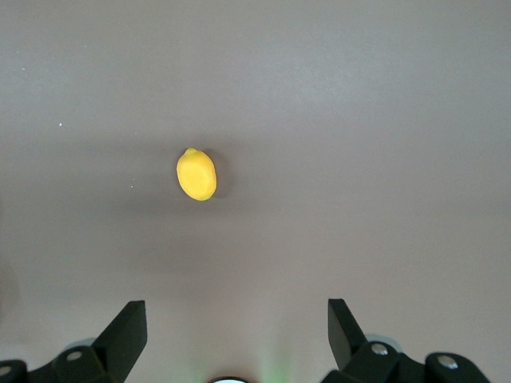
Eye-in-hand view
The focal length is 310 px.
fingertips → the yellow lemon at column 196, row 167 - 14.4 in.
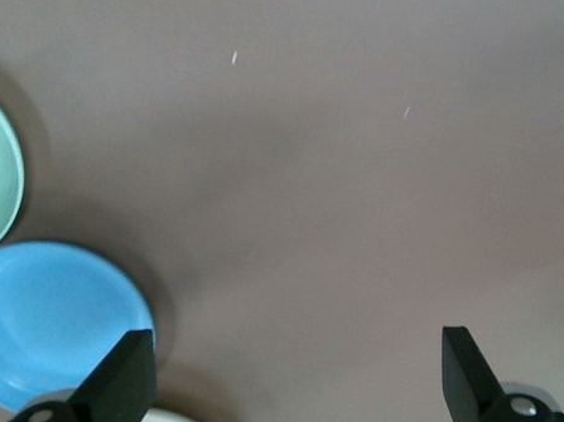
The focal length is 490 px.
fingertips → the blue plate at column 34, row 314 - 17.1 in.
